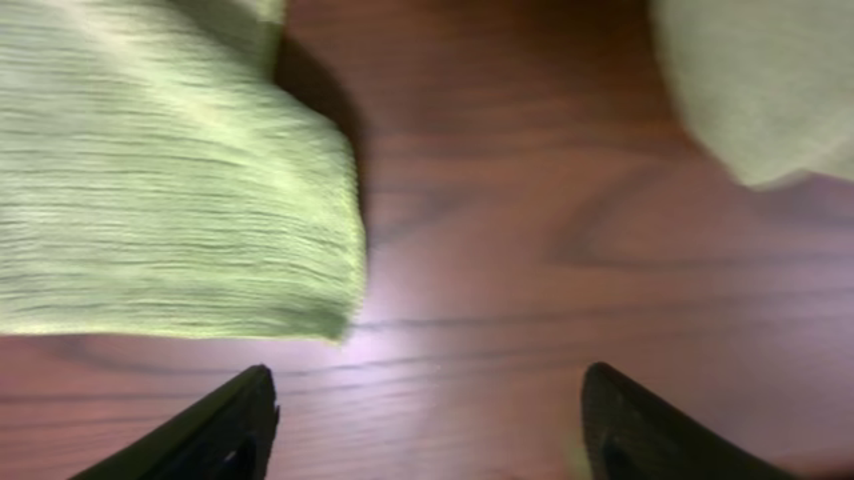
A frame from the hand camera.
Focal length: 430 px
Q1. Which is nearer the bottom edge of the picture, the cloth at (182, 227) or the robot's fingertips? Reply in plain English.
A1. The robot's fingertips are closer to the bottom edge than the cloth at (182, 227).

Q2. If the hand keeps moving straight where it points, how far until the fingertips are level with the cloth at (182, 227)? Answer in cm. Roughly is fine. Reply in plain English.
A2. The gripper's remaining advance to be level with the cloth at (182, 227) is 9 cm.

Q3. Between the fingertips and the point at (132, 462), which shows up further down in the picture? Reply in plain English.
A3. In the picture, the point at (132, 462) appears further down.

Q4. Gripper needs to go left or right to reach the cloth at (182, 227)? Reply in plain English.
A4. With respect to the fingers, the cloth at (182, 227) is located on the left.

